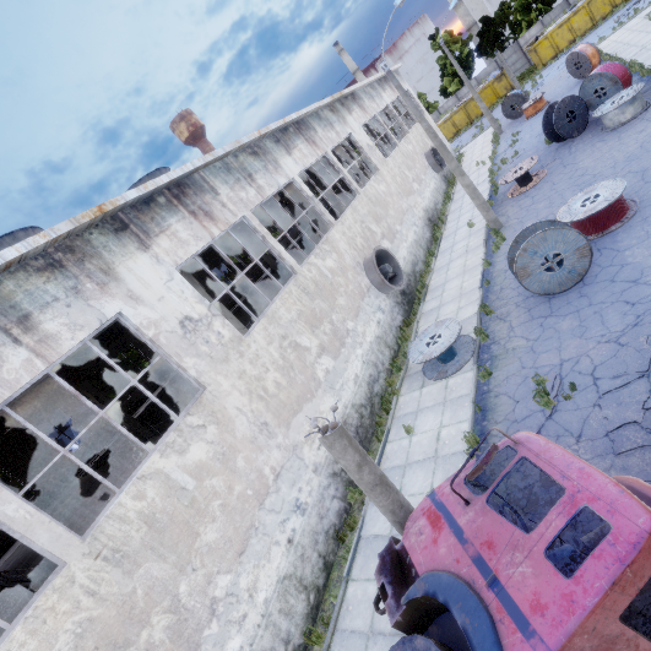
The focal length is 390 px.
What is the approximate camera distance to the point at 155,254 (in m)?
10.2

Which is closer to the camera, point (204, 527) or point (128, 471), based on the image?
point (204, 527)

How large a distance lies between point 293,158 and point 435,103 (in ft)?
192

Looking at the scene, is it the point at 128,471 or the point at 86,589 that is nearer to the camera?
the point at 86,589

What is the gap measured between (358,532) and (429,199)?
22.8 metres

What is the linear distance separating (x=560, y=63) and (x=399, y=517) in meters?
47.8

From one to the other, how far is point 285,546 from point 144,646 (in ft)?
10.9

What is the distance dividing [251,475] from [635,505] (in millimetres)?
7862

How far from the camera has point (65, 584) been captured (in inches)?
258

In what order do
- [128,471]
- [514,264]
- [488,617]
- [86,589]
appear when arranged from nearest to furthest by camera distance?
[488,617]
[86,589]
[514,264]
[128,471]

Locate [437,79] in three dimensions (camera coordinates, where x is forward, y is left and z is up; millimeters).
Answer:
(77469, -22414, 49392)

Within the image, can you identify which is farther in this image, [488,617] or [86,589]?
[86,589]

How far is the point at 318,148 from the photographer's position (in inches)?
734

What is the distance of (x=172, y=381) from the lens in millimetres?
26017

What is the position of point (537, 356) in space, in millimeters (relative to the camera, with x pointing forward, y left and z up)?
(10412, -5708, -817)

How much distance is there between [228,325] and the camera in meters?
10.9

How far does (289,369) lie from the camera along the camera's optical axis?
11.7 m

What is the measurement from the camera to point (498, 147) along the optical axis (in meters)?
30.1

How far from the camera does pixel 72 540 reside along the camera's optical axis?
683 centimetres

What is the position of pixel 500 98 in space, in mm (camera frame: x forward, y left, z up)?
(45356, -20667, 26710)

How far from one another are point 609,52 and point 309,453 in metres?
36.2

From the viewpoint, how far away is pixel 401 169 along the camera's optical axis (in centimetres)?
2539

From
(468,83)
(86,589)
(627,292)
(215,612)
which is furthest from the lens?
(468,83)
